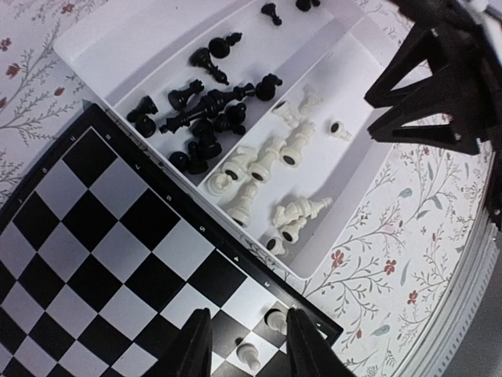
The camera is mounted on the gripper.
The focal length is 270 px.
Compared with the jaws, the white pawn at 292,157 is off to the right.
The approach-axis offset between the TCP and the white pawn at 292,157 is 14 centimetres.
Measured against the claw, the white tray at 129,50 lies left.
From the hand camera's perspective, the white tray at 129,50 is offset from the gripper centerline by 11 centimetres up.
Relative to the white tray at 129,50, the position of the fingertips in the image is lower.
